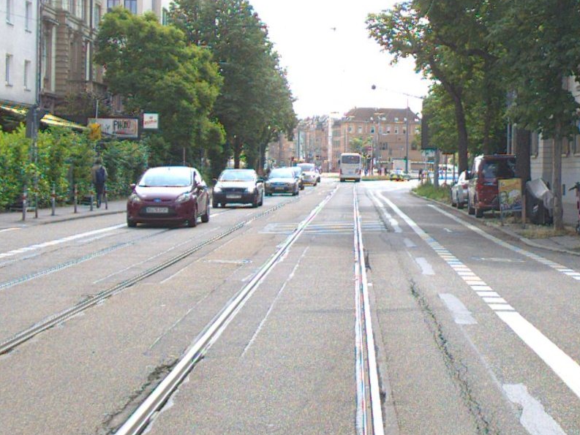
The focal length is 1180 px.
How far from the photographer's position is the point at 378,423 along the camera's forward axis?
7.32 m

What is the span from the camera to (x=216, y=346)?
10.2 metres

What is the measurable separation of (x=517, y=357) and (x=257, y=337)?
245 centimetres

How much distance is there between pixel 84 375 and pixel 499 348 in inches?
140

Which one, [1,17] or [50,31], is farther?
[50,31]

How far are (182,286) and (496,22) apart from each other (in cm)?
1967

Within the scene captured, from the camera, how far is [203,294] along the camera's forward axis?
14.2 metres

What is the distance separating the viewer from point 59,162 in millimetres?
44087

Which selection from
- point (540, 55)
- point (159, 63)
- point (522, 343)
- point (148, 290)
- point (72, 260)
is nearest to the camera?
point (522, 343)

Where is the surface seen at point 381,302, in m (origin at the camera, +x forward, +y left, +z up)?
(13.63, -1.05, -0.93)

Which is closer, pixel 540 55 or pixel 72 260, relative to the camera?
pixel 72 260

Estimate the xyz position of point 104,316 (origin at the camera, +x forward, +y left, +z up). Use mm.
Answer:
(12204, 1870, -951)

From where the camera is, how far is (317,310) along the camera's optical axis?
41.8ft

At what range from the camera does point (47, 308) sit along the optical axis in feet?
42.5

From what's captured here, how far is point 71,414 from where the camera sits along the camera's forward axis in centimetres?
735

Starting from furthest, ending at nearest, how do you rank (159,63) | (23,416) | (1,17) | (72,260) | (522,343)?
(159,63), (1,17), (72,260), (522,343), (23,416)

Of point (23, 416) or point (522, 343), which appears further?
point (522, 343)

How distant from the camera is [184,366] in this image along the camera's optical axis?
9.22 meters

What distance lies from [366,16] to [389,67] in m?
2.82

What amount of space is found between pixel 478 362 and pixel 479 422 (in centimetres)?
239

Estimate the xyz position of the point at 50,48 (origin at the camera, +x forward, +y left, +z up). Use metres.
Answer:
(66.44, 13.25, 8.94)

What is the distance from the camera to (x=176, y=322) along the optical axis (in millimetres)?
11817

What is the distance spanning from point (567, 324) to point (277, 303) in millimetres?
3371
